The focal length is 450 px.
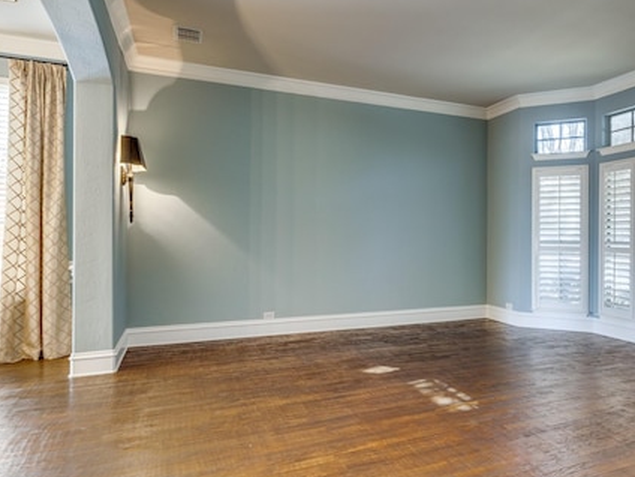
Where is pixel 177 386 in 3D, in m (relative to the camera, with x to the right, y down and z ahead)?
(-1.09, 1.18, 3.76)

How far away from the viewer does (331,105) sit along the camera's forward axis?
5.78 m

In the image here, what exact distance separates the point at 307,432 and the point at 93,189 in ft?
8.83

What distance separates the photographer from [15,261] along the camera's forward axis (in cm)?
470

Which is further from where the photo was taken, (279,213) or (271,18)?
(279,213)

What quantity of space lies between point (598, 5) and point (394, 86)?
2541mm

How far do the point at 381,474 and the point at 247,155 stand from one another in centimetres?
403

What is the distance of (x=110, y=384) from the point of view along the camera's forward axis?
3828 mm

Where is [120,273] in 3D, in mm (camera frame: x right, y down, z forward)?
(-1822, 335, 4534)

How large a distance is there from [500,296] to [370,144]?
9.25 ft

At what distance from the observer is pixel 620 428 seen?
8.69 ft

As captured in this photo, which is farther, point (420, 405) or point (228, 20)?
point (228, 20)

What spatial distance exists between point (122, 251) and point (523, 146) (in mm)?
5009

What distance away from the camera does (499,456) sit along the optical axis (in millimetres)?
2386

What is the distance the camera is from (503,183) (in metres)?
6.13

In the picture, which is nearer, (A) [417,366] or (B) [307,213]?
(A) [417,366]

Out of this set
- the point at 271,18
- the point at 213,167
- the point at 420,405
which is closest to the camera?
the point at 420,405

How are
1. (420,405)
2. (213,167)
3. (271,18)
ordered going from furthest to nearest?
(213,167), (271,18), (420,405)

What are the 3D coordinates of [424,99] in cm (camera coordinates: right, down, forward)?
(150, -191, 610)

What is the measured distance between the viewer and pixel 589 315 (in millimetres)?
5340

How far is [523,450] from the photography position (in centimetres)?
243

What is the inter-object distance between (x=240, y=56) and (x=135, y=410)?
3.53 metres

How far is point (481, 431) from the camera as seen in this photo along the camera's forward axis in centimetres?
271
